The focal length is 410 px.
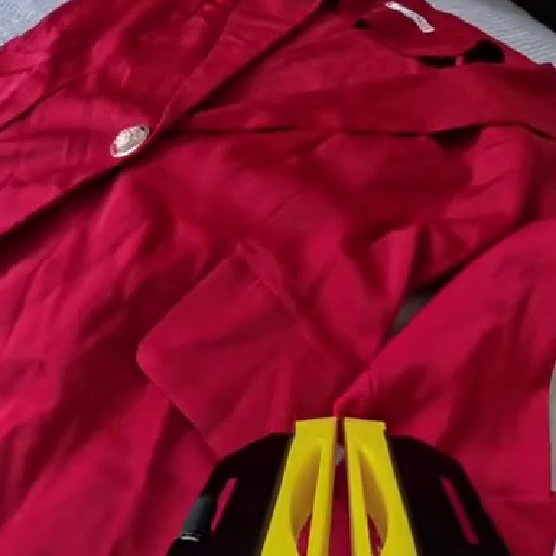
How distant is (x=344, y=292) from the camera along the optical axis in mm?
206

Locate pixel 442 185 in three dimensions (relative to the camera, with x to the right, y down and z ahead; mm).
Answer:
(105, -66, 261)

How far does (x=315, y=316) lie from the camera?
20.1cm

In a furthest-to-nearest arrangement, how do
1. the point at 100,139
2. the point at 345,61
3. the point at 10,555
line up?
the point at 345,61, the point at 100,139, the point at 10,555

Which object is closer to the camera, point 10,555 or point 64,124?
point 10,555

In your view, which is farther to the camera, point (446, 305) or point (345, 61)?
point (345, 61)

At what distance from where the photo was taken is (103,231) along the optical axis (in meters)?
0.211

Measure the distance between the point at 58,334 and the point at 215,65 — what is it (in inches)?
9.09

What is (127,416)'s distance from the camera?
0.555ft

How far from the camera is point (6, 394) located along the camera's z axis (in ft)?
0.537

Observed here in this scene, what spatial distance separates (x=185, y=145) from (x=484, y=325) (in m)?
0.201

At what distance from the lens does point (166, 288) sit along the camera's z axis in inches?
7.72

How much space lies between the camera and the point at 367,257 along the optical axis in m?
0.216

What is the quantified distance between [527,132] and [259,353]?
262 mm

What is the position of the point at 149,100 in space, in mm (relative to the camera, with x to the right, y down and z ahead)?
(-89, -125, 274)

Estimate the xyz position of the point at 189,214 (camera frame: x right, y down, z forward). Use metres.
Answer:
(-0.047, -0.035, 0.221)

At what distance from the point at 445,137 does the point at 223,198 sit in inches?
6.81

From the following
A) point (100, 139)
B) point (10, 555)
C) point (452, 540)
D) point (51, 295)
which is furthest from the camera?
point (100, 139)

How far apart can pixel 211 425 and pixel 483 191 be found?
221mm

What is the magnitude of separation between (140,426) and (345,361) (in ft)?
0.328

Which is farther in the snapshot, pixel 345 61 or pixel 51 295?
pixel 345 61

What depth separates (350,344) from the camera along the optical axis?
0.196m

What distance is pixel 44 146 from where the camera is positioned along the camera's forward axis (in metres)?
0.251
